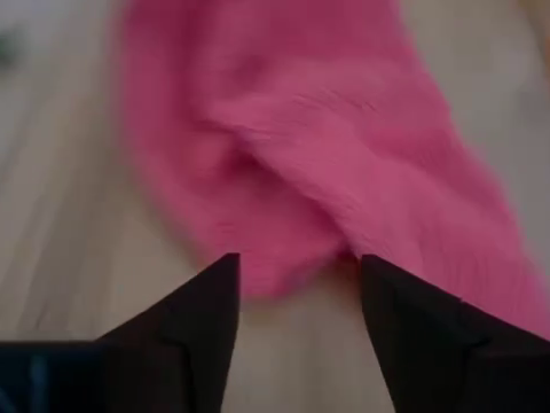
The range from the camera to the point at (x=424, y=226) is thirteen centimetres.
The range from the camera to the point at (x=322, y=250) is thirteen centimetres.
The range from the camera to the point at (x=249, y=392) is twelve centimetres.
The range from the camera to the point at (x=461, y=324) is seven centimetres.
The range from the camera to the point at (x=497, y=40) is twenty-five centimetres.
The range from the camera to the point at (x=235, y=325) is nine centimetres.
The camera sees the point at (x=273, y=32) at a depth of sixteen centimetres.
